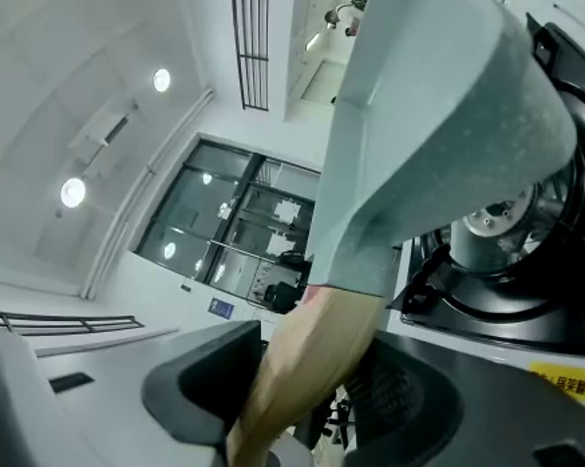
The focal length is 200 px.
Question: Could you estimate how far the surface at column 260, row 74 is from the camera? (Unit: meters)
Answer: 3.83

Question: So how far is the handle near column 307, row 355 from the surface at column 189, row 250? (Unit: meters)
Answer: 4.61

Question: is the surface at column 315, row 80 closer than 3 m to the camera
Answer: no

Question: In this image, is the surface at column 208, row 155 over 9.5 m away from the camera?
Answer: no

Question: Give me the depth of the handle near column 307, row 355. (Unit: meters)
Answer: 0.07

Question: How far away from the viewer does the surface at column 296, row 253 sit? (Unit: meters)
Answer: 4.11

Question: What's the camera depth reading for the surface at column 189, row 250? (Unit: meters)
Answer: 4.10

